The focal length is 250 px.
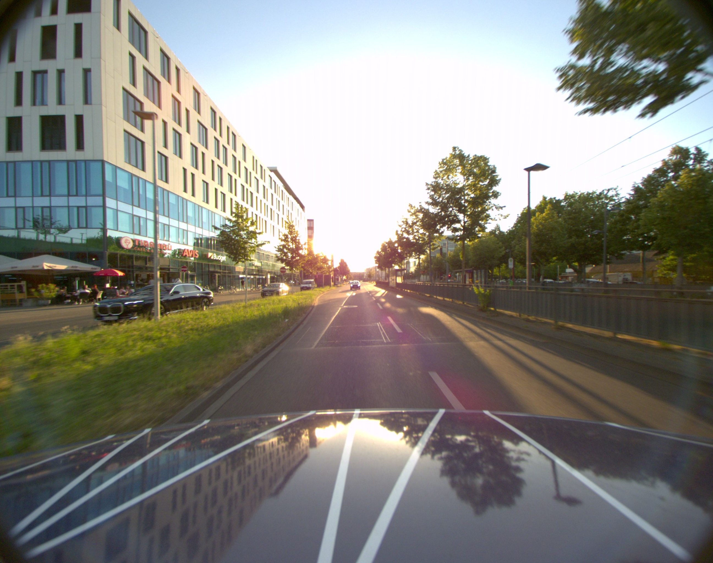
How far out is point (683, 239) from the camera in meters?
13.0

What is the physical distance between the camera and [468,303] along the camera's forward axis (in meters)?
11.3

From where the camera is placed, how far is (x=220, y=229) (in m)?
12.1

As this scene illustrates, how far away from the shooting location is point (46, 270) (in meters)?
15.7

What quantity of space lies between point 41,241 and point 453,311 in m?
29.7

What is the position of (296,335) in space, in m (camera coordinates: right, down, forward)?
(-1.90, 1.59, 7.79)

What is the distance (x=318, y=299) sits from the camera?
2226 centimetres

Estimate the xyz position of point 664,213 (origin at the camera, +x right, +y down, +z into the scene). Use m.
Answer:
(17.09, -3.95, 13.95)

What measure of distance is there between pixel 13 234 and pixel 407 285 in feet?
106

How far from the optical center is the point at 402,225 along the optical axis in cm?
2251

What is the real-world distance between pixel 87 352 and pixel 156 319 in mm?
3620

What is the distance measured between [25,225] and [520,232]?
5880cm

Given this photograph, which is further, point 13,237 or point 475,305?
point 13,237

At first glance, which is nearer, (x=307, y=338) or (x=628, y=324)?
(x=628, y=324)

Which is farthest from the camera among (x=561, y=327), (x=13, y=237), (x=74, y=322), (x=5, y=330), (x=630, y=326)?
(x=13, y=237)

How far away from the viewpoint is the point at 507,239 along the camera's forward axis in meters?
54.6

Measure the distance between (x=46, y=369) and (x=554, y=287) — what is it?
96.0ft

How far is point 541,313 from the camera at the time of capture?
22.0ft

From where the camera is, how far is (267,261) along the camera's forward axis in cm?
5193

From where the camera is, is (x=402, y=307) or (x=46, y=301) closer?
(x=402, y=307)

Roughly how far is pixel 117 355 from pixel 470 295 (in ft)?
38.3

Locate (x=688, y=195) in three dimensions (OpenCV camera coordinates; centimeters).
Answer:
(1679, -452, 1271)

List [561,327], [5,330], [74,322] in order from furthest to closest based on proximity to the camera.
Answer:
[74,322] → [5,330] → [561,327]
